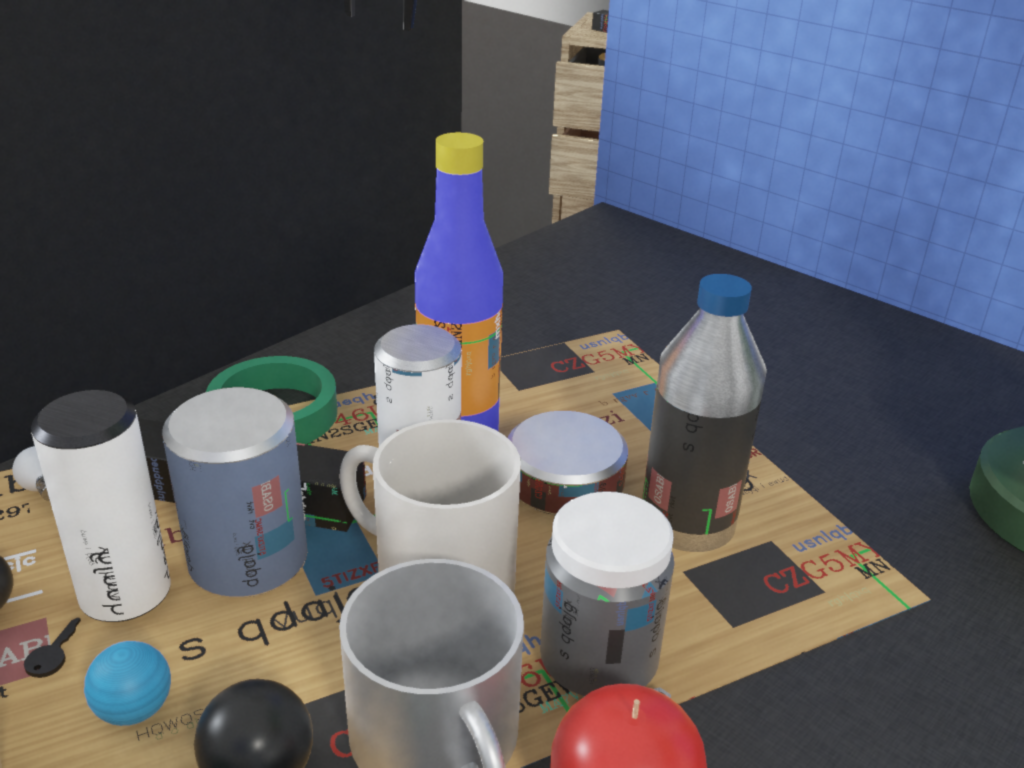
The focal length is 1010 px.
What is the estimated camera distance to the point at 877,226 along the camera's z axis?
37.48 inches

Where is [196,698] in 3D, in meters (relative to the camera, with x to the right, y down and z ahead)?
(-0.172, 0.172, 0.552)

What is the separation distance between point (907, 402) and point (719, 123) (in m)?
0.36

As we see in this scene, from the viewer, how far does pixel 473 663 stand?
1.863 ft

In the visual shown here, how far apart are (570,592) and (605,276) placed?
1.746 ft

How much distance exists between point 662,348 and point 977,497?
28.8cm

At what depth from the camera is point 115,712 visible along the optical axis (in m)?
0.51

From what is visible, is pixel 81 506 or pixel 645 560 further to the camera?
pixel 81 506

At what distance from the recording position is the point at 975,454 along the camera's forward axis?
769 millimetres

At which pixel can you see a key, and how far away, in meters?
(50, 654), 0.571 meters

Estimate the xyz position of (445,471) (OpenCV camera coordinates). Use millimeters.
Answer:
(-42, 55, 633)

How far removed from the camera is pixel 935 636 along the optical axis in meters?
0.61

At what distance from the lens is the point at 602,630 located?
1.723ft

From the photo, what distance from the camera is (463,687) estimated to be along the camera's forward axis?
46.5cm

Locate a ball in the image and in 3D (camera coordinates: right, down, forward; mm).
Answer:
[127,683], at (-195, 152, 513)

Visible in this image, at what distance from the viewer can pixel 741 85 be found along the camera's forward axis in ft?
3.25

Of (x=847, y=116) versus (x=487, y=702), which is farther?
(x=847, y=116)

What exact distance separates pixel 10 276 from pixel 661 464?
645 millimetres
